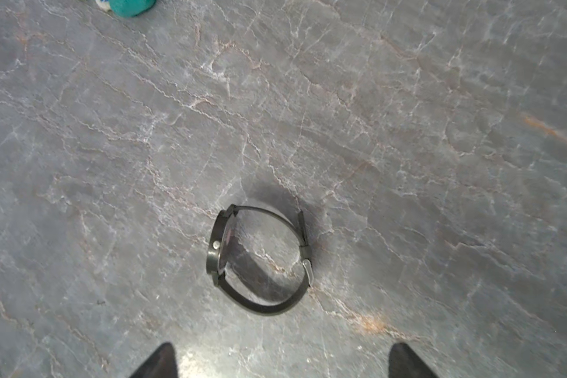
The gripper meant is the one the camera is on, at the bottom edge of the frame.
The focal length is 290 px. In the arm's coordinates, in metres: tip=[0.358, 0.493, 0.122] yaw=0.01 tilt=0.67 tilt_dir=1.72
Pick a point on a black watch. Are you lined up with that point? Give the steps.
Black watch: at (221, 232)
Going straight down, the gripper lands at: (298, 310)
Offset right in the image ≈ -0.045 m
Offset up in the image ≈ 0.045 m
Image right, in the arm's axes = (cos(yaw), sin(yaw)) = (cos(0.01), sin(0.01)) = (1.000, 0.010)
Image up, in the arm's axes = (-sin(yaw), cos(yaw)) = (-0.010, 1.000)
Move = offset right × image right + offset up × image up = -0.045 × (1.000, 0.010) + 0.045 × (-0.010, 1.000) = (-0.045, 0.045) m
Target = tip + move = (0.358, 0.493) + (-0.045, 0.045) = (0.313, 0.538) m
Distance to move = √((-0.045)² + 0.045²) = 0.064 m
Lined up (within 0.02 m)? 0.064 ≥ 0.02, so no
